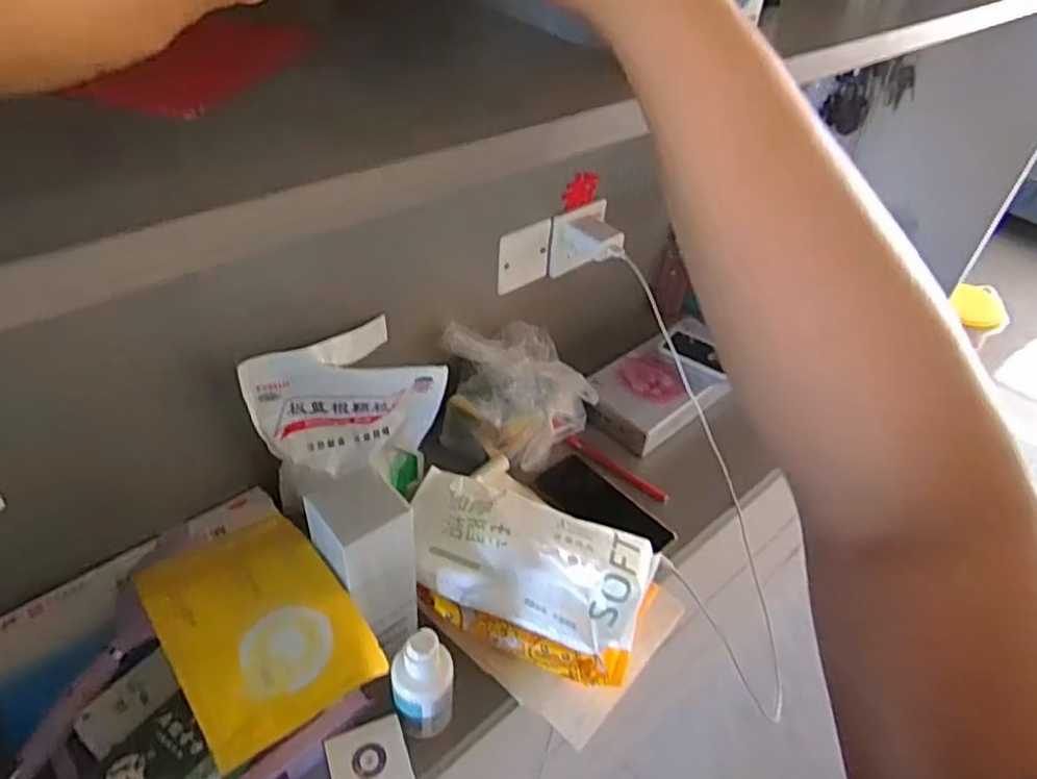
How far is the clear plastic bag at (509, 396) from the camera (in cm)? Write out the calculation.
Endpoints: (449, 399), (597, 398)
True size: about 18.4 cm
Size in the image = sqrt((597 - 449)^2 + (399 - 398)^2) = 148 px
Focal length: about 680 px
Depth = focal length * true size / size in the image = 680 * 18.4 / 148 = 84.5 cm
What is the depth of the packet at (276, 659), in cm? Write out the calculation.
Endpoints: (214, 538), (306, 723)
True size: about 15.4 cm
Size in the image = sqrt((306 - 214)^2 + (723 - 538)^2) = 207 px
Depth = focal length * true size / size in the image = 680 * 15.4 / 207 = 50.6 cm
